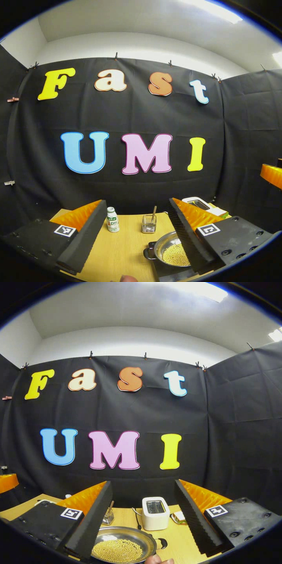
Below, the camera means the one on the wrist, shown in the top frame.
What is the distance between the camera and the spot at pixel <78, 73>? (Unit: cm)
Roughly 76.0cm
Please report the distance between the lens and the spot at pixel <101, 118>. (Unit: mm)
Roughly 796mm
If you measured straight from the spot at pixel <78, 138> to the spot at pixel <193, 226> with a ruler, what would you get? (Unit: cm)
Roughly 82.7cm
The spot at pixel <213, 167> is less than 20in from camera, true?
No
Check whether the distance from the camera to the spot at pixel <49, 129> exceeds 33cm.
Yes
